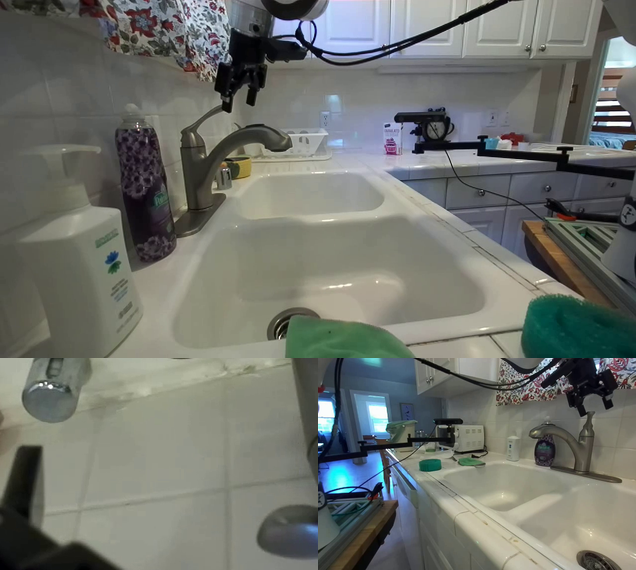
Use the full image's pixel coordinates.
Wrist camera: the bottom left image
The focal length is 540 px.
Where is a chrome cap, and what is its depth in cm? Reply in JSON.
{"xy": [55, 378], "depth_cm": 38.9}
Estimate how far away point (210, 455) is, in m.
0.375
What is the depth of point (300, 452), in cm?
34.2
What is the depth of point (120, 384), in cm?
45.3
